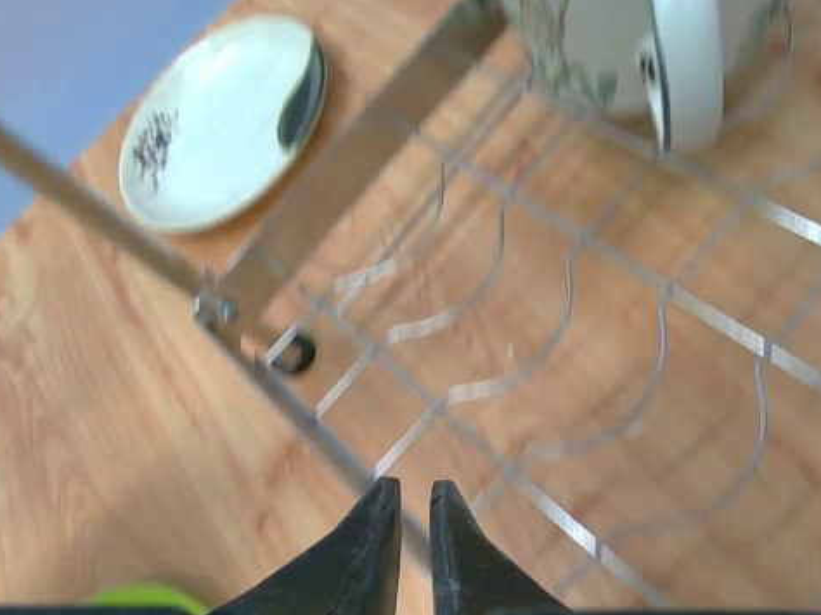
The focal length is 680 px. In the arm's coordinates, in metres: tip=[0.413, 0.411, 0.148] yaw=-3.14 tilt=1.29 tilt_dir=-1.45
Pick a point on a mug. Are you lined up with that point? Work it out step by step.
Mug: pixel (608, 56)
Spot straight below the gripper: (548, 579)
Offset right in the image ≈ 0.051 m
Offset up in the image ≈ 0.159 m
Image right, in the arm's axes = (cos(yaw), sin(yaw)) = (cos(-3.14), sin(-3.14)) = (-1.000, -0.002)
Image up, in the arm's axes = (-sin(yaw), cos(yaw)) = (0.002, -1.000)
Move = offset right × image right + offset up × image up = 0.051 × (-1.000, -0.002) + 0.159 × (0.002, -1.000) = (-0.051, -0.159) m
Target = tip + move = (0.413, 0.411) + (-0.051, -0.159) = (0.362, 0.252) m
Length of the move = √((-0.051)² + (-0.159)²) = 0.167 m
Lined up (within 0.02 m)? 0.167 ≥ 0.02, so no
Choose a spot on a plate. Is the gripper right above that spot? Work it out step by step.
Plate: pixel (219, 127)
Spot straight below the gripper: (548, 579)
Offset right in the image ≈ -0.191 m
Offset up in the image ≈ 0.286 m
Image right, in the arm's axes = (cos(yaw), sin(yaw)) = (cos(-3.14), sin(-3.14)) = (-1.000, -0.002)
Image up, in the arm's axes = (-sin(yaw), cos(yaw)) = (0.002, -1.000)
Move = offset right × image right + offset up × image up = -0.191 × (-1.000, -0.002) + 0.286 × (0.002, -1.000) = (0.192, -0.286) m
Target = tip + move = (0.413, 0.411) + (0.192, -0.286) = (0.605, 0.125) m
Length of the move = √(0.192² + (-0.286)²) = 0.344 m
Lined up (within 0.02 m)? 0.344 ≥ 0.02, so no
